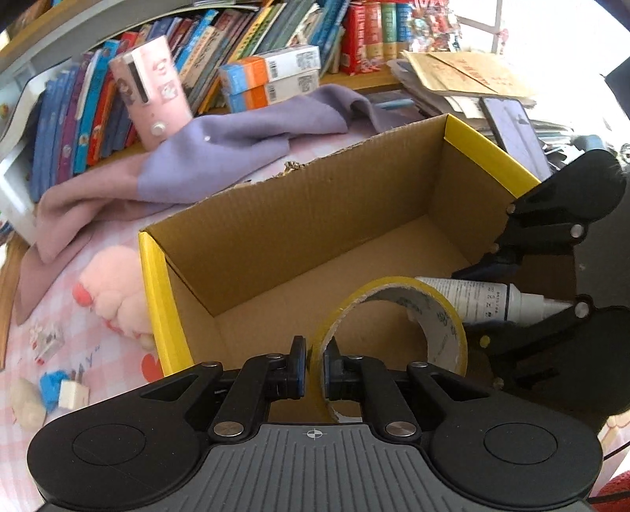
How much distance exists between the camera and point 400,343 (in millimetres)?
211

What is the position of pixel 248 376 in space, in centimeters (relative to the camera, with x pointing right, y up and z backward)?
(-2.1, -3.2, -8.4)

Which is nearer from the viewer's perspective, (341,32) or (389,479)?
(389,479)

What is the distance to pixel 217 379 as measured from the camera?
0.085 metres

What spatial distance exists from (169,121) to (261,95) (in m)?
0.141

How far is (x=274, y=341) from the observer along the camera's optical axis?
231 mm

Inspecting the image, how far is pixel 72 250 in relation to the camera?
0.999 ft

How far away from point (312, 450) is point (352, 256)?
0.714 ft

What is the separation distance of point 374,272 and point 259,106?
31.7 centimetres

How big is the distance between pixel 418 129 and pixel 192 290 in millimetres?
214

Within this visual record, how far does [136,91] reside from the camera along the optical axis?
268mm

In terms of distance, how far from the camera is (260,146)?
1.130 feet

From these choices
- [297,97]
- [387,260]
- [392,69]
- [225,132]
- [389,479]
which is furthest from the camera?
[392,69]

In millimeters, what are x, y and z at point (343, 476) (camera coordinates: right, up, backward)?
(5, -38, -46)

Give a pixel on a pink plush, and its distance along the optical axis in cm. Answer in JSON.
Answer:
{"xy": [114, 295], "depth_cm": 19.5}

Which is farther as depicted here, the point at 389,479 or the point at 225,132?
the point at 225,132

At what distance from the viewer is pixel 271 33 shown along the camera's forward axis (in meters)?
0.344

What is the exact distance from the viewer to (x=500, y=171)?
0.182m
